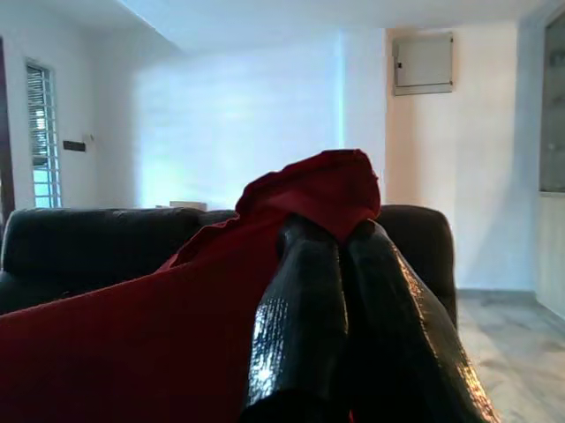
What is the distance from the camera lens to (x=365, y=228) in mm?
78

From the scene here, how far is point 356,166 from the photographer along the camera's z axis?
97 mm

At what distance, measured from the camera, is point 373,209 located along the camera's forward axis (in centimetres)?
9.2

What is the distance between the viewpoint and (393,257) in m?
0.067

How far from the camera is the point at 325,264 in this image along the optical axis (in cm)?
6.5

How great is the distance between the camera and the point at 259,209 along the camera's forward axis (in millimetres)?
109

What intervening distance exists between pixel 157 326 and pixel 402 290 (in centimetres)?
5.9

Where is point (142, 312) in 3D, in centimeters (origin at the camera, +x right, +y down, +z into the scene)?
(-3.6, 2.7, 9.0)

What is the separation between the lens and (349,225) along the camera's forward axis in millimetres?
80

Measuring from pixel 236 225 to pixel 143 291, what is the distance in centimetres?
3.4

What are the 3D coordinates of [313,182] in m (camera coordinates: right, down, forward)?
(0.008, -0.006, 0.099)

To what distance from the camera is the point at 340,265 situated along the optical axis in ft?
0.226

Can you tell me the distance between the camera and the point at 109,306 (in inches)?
3.71

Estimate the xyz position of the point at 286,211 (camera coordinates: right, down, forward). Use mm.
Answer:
(1, 1, 96)
